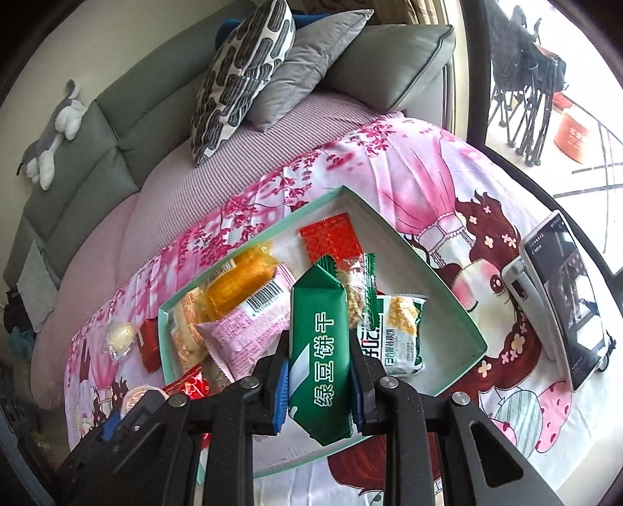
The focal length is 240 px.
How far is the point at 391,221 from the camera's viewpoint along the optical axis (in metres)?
0.252

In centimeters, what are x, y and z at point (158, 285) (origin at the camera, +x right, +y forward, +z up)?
(-25.8, 33.3, -1.8)

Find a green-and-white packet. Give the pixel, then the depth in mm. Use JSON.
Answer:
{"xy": [397, 331], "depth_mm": 171}

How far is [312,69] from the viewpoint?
0.374 meters

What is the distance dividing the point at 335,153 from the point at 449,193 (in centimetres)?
18.3

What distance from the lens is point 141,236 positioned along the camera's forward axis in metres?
0.437

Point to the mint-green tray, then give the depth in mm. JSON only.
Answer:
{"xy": [447, 337], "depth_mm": 175}

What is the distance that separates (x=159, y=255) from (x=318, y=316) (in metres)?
0.413

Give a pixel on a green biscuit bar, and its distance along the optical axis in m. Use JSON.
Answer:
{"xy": [317, 346], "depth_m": 0.092}

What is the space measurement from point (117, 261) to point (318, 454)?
0.698m

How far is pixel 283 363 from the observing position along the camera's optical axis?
9.0cm

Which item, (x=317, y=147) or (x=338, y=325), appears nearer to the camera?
(x=338, y=325)

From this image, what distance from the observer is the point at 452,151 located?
276 mm

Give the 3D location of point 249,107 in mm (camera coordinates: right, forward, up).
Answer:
(-144, 416, 365)

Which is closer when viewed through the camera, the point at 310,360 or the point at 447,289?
the point at 310,360

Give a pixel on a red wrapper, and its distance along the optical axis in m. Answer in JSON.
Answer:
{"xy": [331, 241], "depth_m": 0.252}

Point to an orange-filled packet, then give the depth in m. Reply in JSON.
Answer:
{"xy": [241, 284], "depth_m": 0.225}

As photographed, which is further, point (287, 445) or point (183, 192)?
point (183, 192)

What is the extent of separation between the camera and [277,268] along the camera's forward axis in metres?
0.222

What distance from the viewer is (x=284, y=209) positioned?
1.031ft

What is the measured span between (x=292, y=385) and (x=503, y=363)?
183 millimetres

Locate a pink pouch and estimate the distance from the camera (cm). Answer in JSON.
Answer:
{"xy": [241, 331], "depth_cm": 18.1}

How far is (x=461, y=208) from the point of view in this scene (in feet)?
0.753
